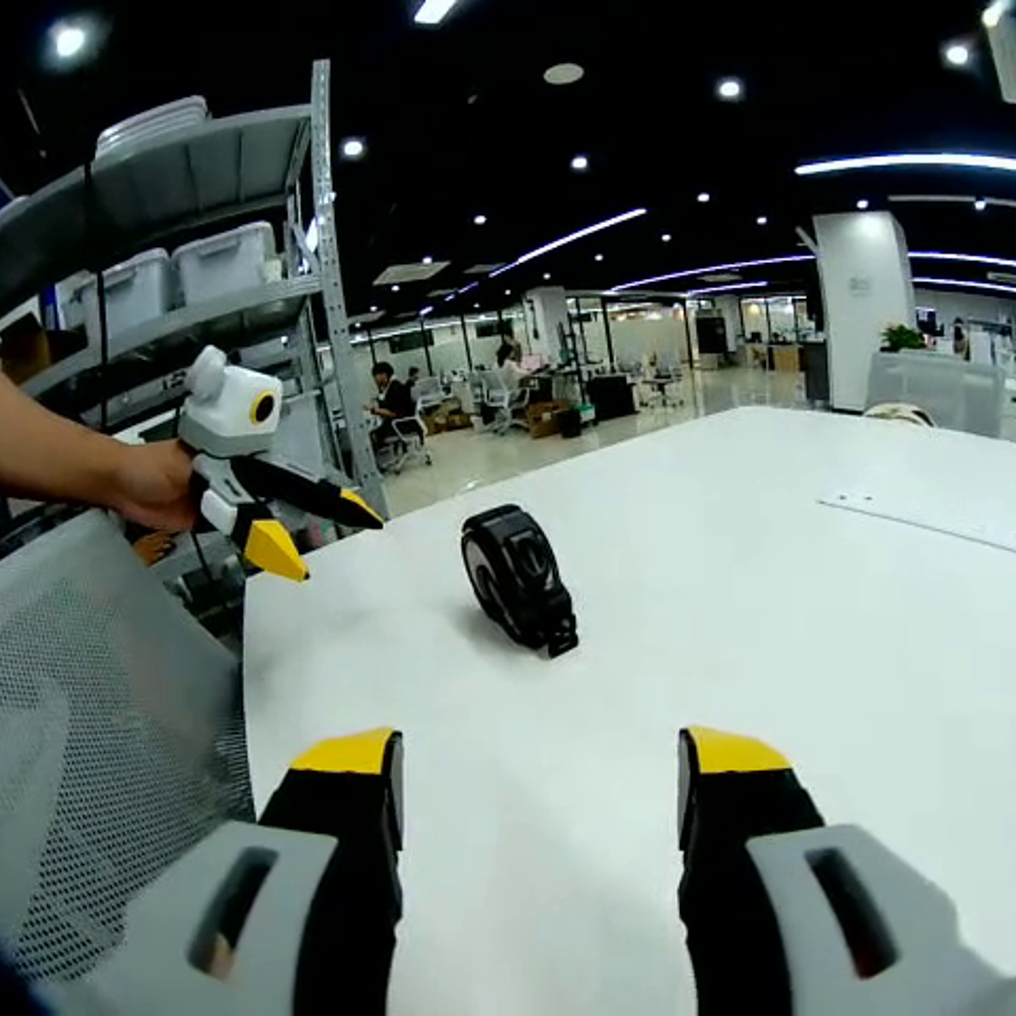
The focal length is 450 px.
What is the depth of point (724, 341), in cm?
502.9
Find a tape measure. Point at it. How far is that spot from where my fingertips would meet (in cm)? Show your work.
Where the fingertips would meet: at (555, 727), depth ≈ 12.5 cm
Tape measure: at (504, 549), depth ≈ 28.9 cm
Ahead = object depth - fingertip depth = 28.9 - 12.5 = 16.4 cm
Right of the fingertips ≈ -2.8 cm
Down from the fingertips ≈ -4.5 cm
Distance = √(ahead² + right² + down²) = √(16.4² + (-2.8)² + (-4.5)²) = 17.2 cm
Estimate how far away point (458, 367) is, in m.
5.49
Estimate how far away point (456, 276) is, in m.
5.09
